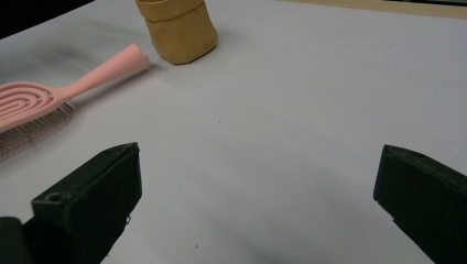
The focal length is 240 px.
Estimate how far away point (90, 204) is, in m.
0.060
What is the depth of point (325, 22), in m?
0.329
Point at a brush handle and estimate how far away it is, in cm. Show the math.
Location: (130, 61)
Edge pixels: (72, 83), (143, 54)
Apparent size = √((143 − 72)² + (83 − 54)²) = 77 px
Physical size ≈ 8.6 cm
Depth = focal length × physical size / apparent size = 240 × 8.6 / 77 = 26.8 cm
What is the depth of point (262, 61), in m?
0.286
